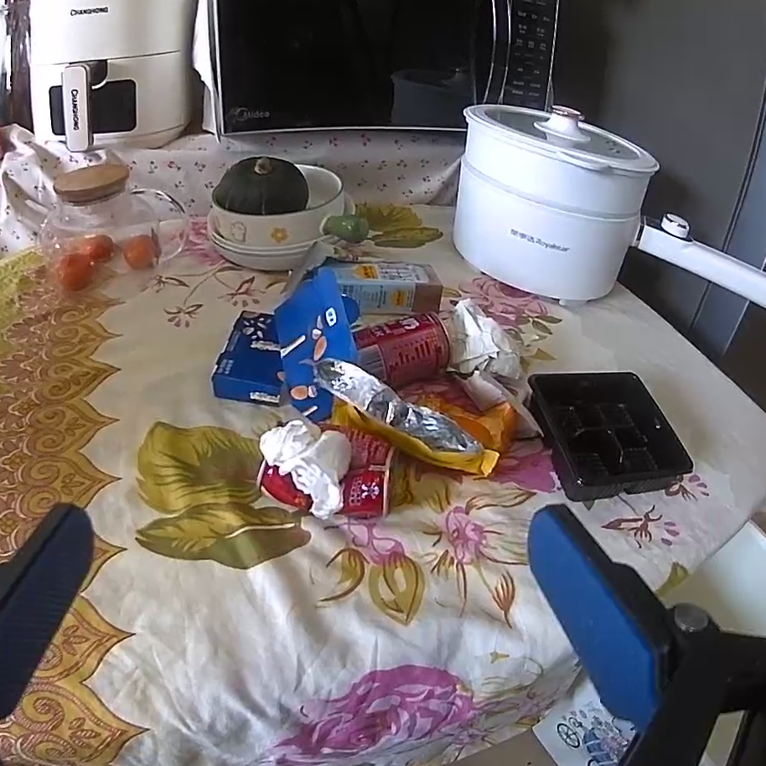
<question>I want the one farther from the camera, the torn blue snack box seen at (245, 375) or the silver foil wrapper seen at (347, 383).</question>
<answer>the torn blue snack box</answer>
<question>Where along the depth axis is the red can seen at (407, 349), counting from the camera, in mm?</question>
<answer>390mm</answer>
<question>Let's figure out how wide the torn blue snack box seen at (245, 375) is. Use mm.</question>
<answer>49mm</answer>
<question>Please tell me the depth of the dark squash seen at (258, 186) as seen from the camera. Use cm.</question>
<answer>51.7cm</answer>
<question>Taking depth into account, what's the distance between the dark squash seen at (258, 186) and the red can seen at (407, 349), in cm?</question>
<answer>25.1cm</answer>
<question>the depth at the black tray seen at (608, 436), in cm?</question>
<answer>34.1cm</answer>
